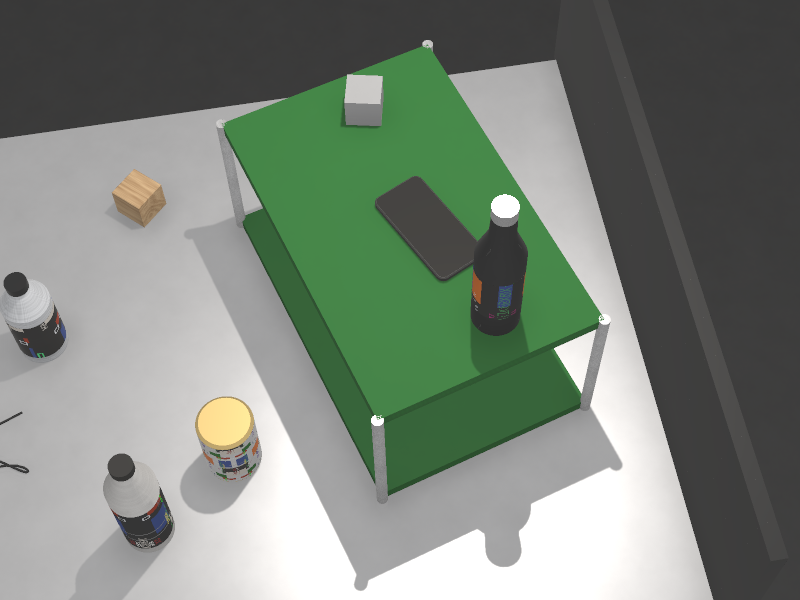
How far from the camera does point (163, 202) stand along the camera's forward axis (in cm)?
203.9

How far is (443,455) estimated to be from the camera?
1824mm

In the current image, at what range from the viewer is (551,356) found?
1.90 m

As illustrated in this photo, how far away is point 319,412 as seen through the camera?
1876 mm

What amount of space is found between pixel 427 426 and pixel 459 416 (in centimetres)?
4.5

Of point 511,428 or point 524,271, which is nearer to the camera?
point 524,271

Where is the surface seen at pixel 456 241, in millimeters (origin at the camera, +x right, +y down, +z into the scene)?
(70, -72, 1718)

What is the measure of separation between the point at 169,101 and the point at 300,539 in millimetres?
1601

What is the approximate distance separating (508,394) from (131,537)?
1.721ft

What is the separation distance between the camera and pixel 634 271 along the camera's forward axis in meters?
1.88

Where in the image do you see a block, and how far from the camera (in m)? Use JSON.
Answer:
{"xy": [364, 100], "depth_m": 1.781}

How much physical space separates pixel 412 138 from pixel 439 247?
0.575 ft

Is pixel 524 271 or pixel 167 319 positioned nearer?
pixel 524 271

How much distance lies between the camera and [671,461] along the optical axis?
72.21 inches

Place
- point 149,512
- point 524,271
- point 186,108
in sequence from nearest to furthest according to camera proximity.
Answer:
1. point 524,271
2. point 149,512
3. point 186,108

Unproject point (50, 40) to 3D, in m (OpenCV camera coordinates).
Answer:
(-0.810, -0.602, 3.238)

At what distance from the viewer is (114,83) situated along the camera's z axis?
3172mm

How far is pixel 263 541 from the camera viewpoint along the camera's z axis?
178.6cm
